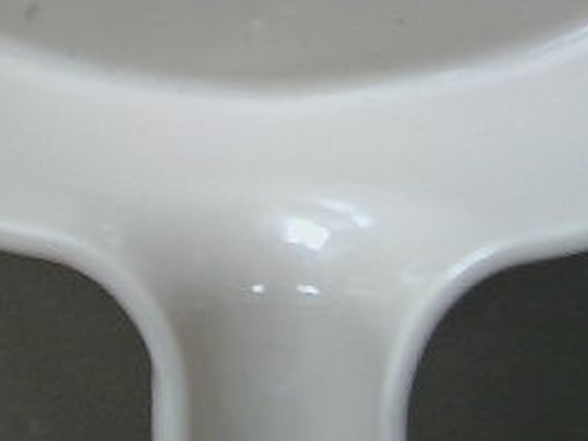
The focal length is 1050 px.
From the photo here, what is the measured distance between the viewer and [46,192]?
0.481ft

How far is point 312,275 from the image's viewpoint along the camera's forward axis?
14.2 centimetres

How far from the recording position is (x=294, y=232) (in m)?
0.147

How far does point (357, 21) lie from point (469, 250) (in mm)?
53

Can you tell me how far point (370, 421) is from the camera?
0.137m

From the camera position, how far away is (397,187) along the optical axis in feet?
0.512

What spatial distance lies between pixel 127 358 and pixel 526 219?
0.290 ft

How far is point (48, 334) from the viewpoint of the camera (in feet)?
0.656

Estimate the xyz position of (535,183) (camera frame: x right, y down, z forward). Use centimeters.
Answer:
(3.4, -0.6, 15.4)

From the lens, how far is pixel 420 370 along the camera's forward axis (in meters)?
0.207

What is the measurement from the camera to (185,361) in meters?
0.135

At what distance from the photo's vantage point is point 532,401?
20.9 cm

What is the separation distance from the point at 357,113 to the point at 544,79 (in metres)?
0.031

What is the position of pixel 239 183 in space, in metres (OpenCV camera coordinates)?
(-0.008, -0.005, 0.155)

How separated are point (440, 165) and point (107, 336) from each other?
77 mm

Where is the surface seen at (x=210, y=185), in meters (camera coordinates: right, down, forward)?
(-0.012, -0.005, 0.153)
